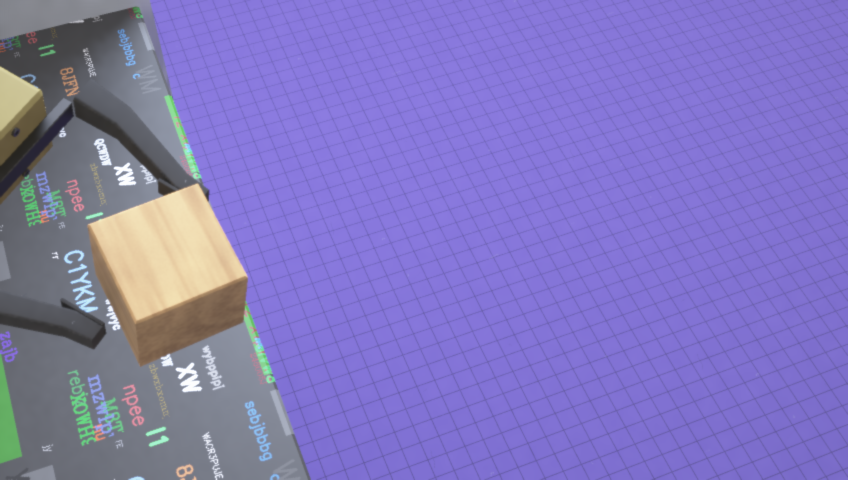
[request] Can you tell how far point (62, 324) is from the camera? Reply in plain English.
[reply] 52 cm.
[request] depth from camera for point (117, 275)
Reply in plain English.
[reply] 52 cm, roughly.
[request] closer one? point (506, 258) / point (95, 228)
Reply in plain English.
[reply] Closer: point (95, 228)
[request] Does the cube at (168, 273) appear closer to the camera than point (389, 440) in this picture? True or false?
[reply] True
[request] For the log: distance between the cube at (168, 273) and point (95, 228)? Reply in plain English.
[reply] It's about 4 cm.
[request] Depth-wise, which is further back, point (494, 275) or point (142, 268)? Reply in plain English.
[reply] That would be point (494, 275).
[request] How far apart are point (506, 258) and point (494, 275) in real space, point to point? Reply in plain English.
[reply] 3 cm
